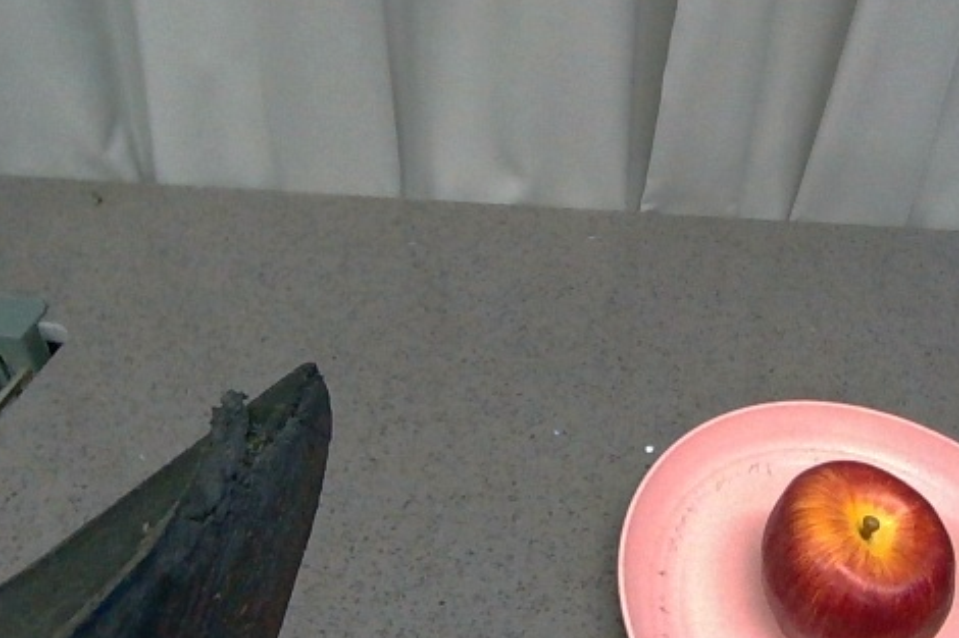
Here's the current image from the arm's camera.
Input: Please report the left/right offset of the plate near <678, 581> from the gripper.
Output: Right: 34 millimetres.
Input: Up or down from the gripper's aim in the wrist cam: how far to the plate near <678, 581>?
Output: Down: 268 millimetres.
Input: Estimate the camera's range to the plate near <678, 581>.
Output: Approximately 391 millimetres.
